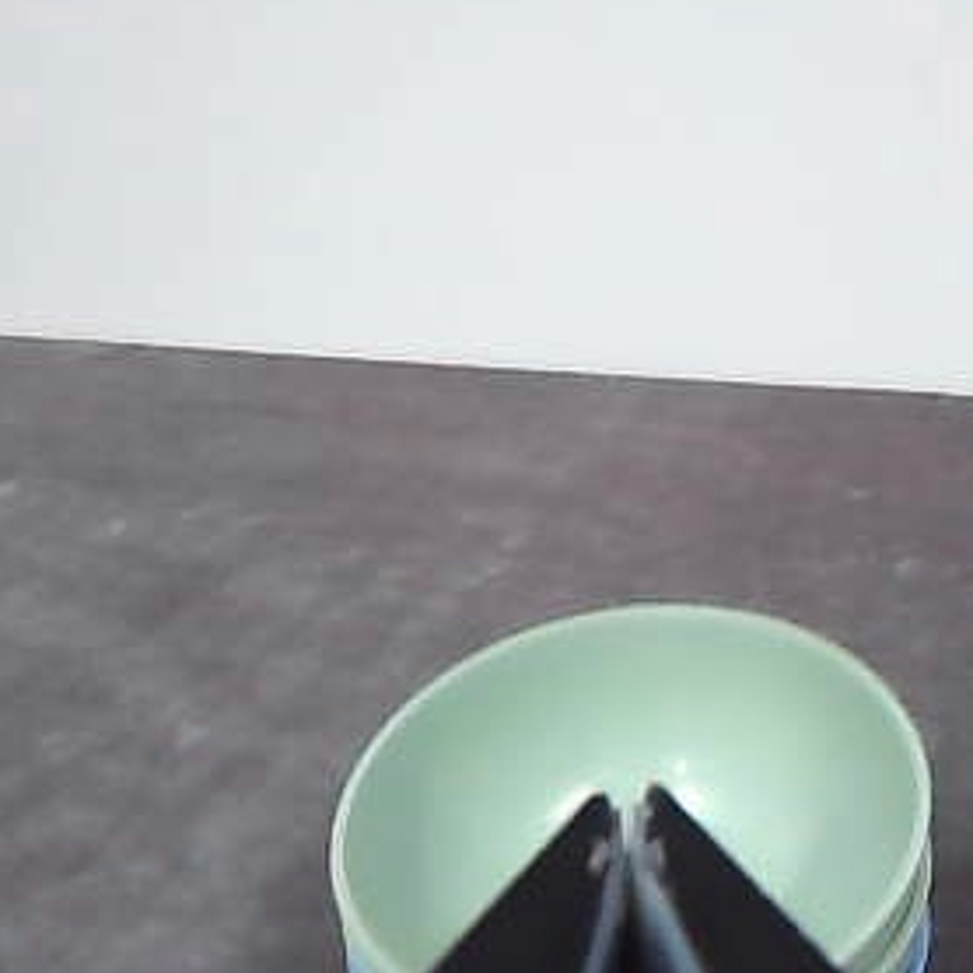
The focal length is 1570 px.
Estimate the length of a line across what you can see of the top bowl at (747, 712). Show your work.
Real size ≈ 13.2 cm
Opposite edges: (338, 814), (924, 775)
Apparent size = √((924 − 338)² + (814 − 775)²) = 587 px
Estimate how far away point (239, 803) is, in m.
0.510
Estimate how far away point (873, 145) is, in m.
0.741
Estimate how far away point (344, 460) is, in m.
0.755
